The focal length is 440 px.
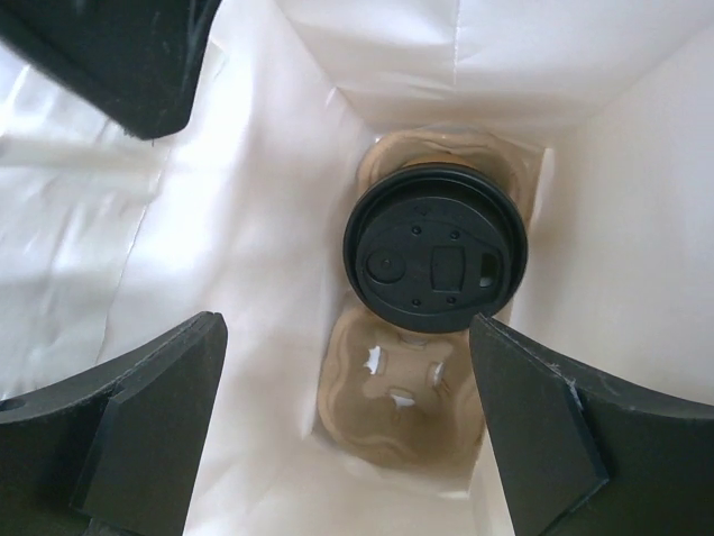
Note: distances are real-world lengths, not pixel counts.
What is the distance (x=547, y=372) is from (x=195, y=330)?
9.2cm

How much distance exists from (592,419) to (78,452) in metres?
0.09

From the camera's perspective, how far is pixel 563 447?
0.280 ft

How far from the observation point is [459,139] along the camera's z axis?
26.0cm

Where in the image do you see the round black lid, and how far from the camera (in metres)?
(435, 247), 0.209 metres

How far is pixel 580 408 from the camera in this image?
0.08 meters

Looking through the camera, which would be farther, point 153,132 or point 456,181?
point 456,181

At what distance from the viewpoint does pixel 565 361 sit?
0.10m

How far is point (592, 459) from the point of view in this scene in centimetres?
7.5

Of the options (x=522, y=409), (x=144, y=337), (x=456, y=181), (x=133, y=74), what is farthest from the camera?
(x=456, y=181)

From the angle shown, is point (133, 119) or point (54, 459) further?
point (133, 119)

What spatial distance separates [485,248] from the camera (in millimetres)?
204

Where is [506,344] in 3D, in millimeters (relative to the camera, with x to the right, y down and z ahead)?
(39, 20, 116)

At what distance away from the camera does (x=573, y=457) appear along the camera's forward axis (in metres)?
0.08

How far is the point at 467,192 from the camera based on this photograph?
0.20 m

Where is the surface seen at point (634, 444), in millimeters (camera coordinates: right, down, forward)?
(41, 26, 64)

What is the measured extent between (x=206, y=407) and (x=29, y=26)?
0.331ft

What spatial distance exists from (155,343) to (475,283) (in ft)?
0.48

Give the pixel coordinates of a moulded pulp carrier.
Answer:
(392,392)
